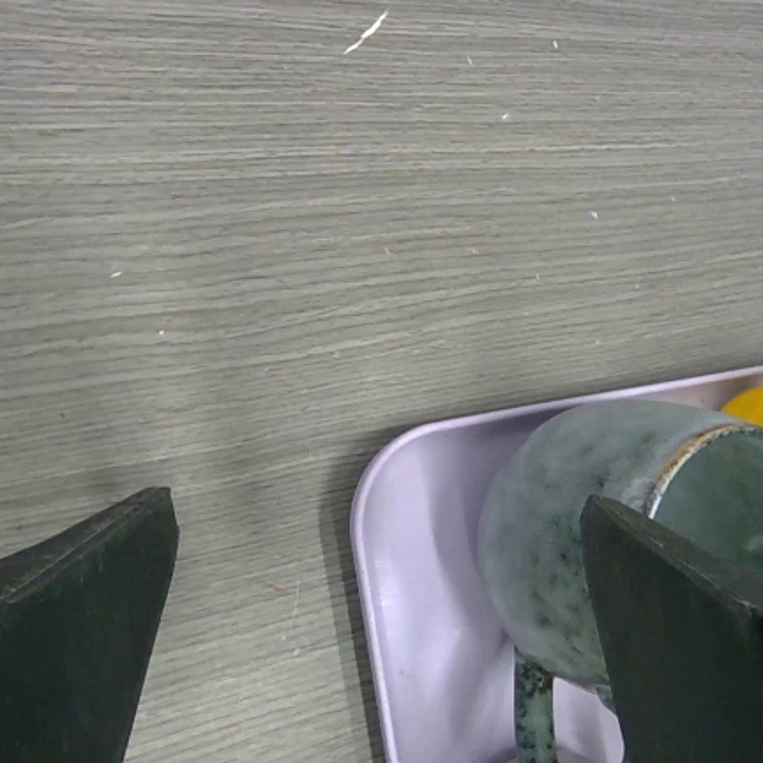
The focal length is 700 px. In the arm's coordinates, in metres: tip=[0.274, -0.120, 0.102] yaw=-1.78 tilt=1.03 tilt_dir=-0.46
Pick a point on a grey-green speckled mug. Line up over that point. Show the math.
Grey-green speckled mug: pixel (710, 475)
Spot straight below the gripper: (277, 499)
Gap right in the image ≈ 0.128 m
Gap up in the image ≈ 0.010 m
Image right, in the arm's axes = (cos(yaw), sin(yaw)) = (cos(-1.78), sin(-1.78)) = (-0.208, -0.978)
Image up, in the arm's axes = (-sin(yaw), cos(yaw)) = (0.978, -0.208)
Move = gap right · image right + gap up · image up = 0.128 · (-0.208, -0.978) + 0.010 · (0.978, -0.208) = (-0.017, -0.127) m
Target = tip + move = (0.274, -0.120) + (-0.017, -0.127) = (0.257, -0.247) m
Distance to move = √((-0.017)² + (-0.127)²) = 0.128 m
Lined up already (within 0.02 m)? 0.128 ≥ 0.02, so no
